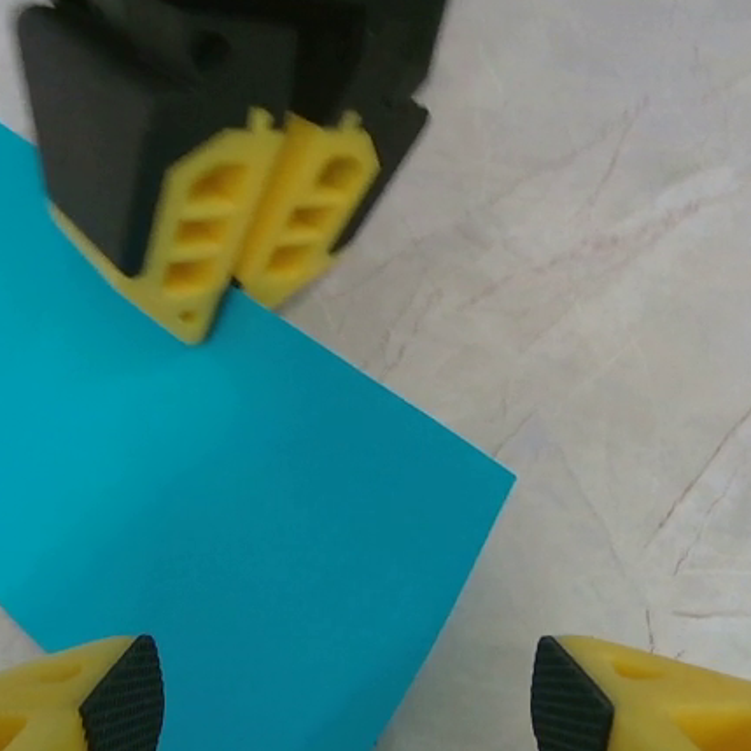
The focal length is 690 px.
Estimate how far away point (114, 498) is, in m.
0.159
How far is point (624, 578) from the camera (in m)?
0.147
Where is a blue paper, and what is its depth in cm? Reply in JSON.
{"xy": [233, 499], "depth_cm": 15.1}
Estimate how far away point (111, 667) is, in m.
0.078
